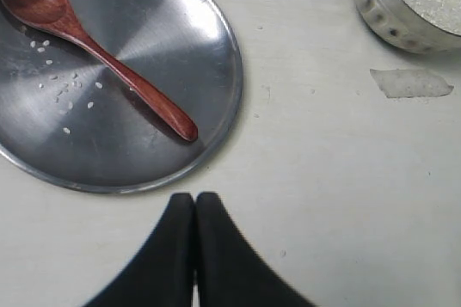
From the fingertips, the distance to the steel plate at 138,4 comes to 0.247m.
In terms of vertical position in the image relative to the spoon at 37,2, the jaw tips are further down.
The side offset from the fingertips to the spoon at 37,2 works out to 0.110m to the left.
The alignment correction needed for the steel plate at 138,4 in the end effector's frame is 0.042m to the left and 0.034m up.
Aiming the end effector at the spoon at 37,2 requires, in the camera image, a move up.
